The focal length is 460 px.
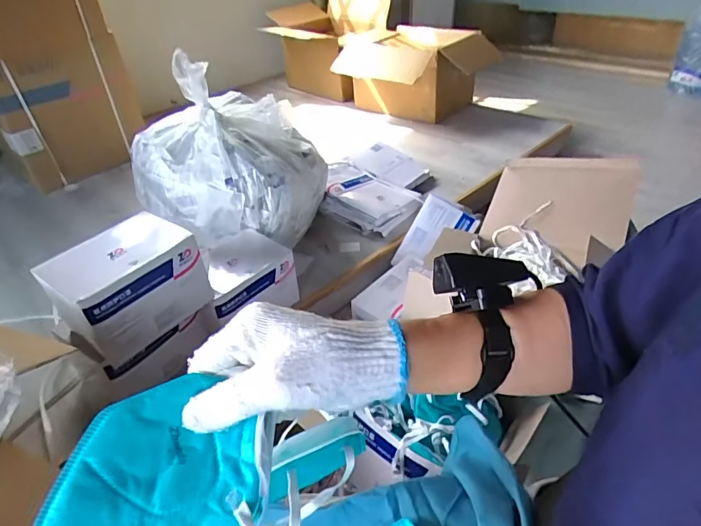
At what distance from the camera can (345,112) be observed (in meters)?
2.150

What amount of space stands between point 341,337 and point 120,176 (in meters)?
1.706

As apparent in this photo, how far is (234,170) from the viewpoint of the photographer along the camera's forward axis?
1145 millimetres

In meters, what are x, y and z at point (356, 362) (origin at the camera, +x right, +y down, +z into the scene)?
(0.004, 0.063, 0.291)

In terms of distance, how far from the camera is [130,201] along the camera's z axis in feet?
5.782

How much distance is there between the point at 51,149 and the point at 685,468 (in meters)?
1.963

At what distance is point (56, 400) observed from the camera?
1041 millimetres

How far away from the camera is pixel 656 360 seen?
0.264 meters

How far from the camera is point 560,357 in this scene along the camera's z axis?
36.0cm

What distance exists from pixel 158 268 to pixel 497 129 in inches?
70.22

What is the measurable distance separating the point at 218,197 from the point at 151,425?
943 mm

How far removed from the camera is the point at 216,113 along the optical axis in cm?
120.3

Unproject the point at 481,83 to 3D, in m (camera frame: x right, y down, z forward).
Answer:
(0.757, -1.040, 2.667)

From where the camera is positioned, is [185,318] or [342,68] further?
[342,68]

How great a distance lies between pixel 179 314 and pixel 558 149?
1.887 m

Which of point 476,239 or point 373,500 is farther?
point 476,239

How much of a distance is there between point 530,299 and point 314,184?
106.2 cm

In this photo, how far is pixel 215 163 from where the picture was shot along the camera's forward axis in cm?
114.6

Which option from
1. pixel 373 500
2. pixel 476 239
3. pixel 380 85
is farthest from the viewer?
pixel 380 85

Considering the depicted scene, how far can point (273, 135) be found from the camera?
1.272m

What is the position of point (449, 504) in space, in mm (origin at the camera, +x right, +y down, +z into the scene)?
(99, 243, 461)

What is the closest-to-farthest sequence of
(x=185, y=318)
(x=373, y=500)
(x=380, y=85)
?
(x=373, y=500)
(x=185, y=318)
(x=380, y=85)

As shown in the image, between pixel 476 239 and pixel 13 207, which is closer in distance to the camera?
pixel 476 239
